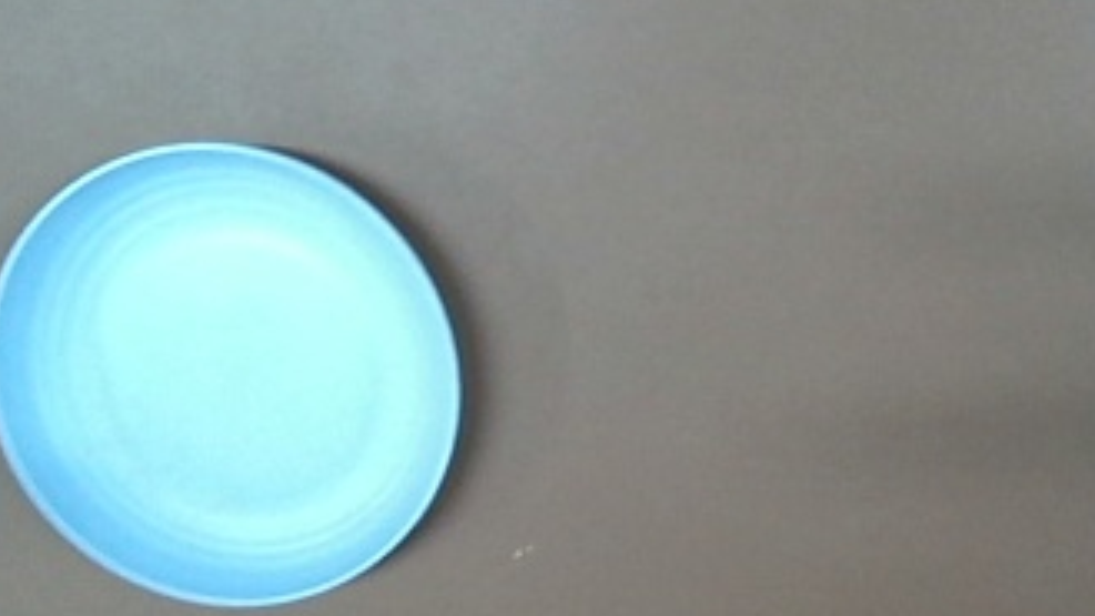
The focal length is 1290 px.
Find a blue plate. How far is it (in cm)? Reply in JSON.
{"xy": [221, 374], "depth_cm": 56.2}
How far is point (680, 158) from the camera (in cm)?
54.8
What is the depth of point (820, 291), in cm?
56.0
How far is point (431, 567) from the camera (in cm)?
58.7
